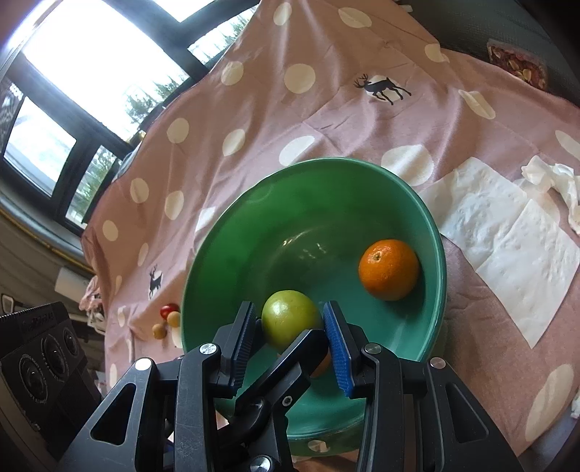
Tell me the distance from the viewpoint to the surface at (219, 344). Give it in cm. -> Roughly 8.2 cm from the viewpoint.
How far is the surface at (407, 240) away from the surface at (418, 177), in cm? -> It's about 10.0 cm.
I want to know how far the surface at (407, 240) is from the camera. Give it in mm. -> 146 mm.
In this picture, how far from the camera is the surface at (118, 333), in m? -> Estimated at 0.437 m.
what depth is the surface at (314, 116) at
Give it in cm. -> Roughly 35.0 cm from the viewpoint.
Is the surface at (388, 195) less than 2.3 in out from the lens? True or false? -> False
